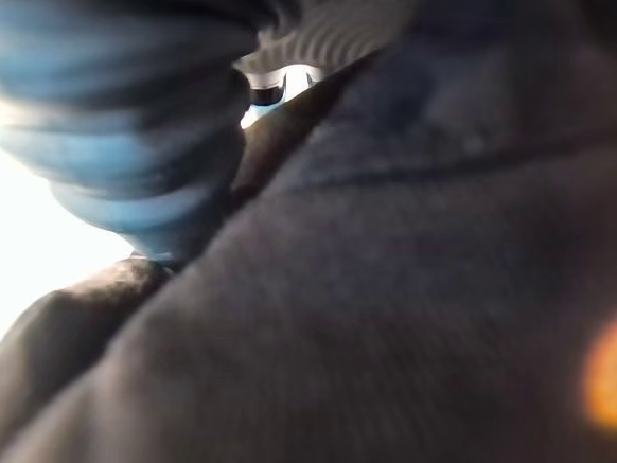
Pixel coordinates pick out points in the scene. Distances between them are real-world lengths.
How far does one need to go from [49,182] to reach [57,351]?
0.112 ft

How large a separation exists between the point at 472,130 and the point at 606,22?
0.158 ft

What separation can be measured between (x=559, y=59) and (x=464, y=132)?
0.103ft

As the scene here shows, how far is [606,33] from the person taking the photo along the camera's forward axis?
8.1 centimetres

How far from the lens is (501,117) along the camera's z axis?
71 millimetres

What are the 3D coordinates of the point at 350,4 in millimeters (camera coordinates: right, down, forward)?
(10, -53, 81)

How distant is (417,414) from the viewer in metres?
0.044

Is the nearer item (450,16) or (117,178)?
(117,178)

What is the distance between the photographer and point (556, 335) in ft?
0.165

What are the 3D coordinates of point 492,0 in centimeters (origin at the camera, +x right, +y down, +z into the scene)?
(4.4, -5.5, 8.4)

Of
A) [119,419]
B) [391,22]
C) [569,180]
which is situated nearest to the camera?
[119,419]

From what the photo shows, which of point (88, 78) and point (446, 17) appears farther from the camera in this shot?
point (446, 17)

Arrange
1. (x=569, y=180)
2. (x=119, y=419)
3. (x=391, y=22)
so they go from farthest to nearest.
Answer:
(x=391, y=22) > (x=569, y=180) > (x=119, y=419)

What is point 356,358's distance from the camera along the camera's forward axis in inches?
1.89

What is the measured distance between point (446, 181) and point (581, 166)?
25 mm

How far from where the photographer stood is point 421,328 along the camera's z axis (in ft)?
0.165

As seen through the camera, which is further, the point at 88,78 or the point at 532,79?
the point at 532,79

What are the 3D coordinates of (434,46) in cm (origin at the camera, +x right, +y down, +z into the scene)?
(2.9, -4.3, 8.0)

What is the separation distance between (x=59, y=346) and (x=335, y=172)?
0.064 m

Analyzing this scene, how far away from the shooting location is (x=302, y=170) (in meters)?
0.066

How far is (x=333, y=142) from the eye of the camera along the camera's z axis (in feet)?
0.228

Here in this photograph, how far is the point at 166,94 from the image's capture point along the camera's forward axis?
5.6cm

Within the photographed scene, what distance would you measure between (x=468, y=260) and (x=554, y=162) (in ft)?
0.094
